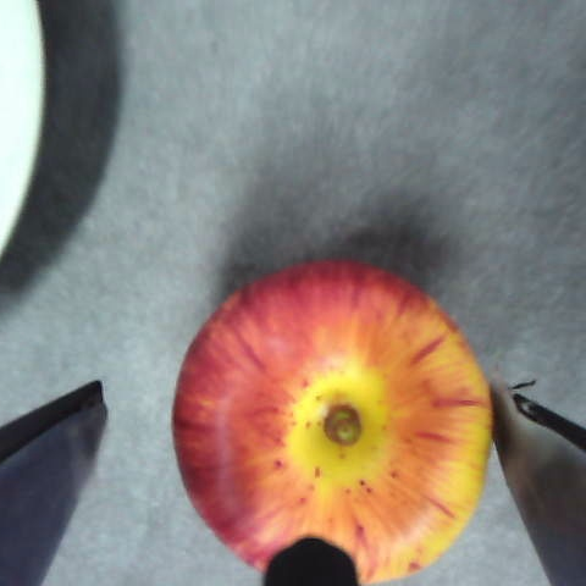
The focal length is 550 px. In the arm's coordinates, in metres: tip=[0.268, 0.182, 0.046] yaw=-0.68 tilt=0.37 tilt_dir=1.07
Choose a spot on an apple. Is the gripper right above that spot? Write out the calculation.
Apple: at (336, 420)
Going straight down, the gripper lands at: (302, 397)
Offset right in the picture: about 0.009 m
Offset up in the picture: about 0.001 m
Picture right, in the arm's axes = (cos(yaw), sin(yaw)) = (cos(-0.68), sin(-0.68)) = (0.778, -0.629)
Picture up, in the arm's axes = (-sin(yaw), cos(yaw)) = (0.629, 0.778)
Move = offset right * picture right + offset up * picture up = 0.009 * (0.778, -0.629) + 0.001 * (0.629, 0.778) = (0.008, -0.005) m
New position = tip + move = (0.268, 0.182) + (0.008, -0.005) = (0.276, 0.177) m
Distance to move = sqrt(0.008^2 + (-0.005)^2) = 0.009 m
Lined up (within 0.02 m)? 0.009 < 0.02, so yes
